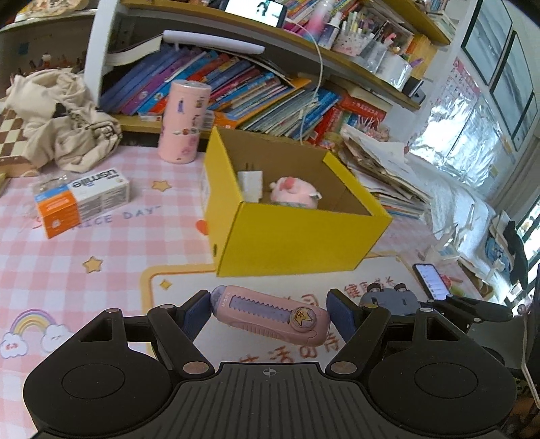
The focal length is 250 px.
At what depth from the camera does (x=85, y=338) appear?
0.218 feet

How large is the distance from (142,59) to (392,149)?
0.808m

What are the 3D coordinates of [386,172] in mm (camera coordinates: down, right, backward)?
(-150, 287, -566)

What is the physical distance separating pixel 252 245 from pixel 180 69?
0.477 meters

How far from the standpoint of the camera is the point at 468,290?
52.6cm

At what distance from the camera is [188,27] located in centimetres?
46.2

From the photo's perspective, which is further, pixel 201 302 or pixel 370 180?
pixel 370 180

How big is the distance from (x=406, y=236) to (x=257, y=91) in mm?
552

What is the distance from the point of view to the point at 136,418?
38mm

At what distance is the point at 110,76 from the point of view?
42.2cm

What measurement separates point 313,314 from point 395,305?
108mm

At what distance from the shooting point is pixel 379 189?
24.13 inches

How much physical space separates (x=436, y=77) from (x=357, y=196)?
659mm

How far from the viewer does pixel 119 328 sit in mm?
74

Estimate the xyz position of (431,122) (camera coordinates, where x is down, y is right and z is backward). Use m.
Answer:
(-0.643, 0.933, -1.149)

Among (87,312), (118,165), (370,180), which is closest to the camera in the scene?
(87,312)

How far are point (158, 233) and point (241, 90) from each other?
1.439ft

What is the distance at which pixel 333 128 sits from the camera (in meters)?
0.739

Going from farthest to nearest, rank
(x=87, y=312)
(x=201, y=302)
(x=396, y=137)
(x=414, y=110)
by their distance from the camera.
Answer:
(x=396, y=137) → (x=414, y=110) → (x=87, y=312) → (x=201, y=302)

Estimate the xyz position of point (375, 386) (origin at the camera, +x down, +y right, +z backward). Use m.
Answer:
(0.038, 0.026, -0.050)

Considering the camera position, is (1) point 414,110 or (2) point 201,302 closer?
(2) point 201,302

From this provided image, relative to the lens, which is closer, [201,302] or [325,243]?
[201,302]

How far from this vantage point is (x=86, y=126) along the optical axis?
0.361 meters
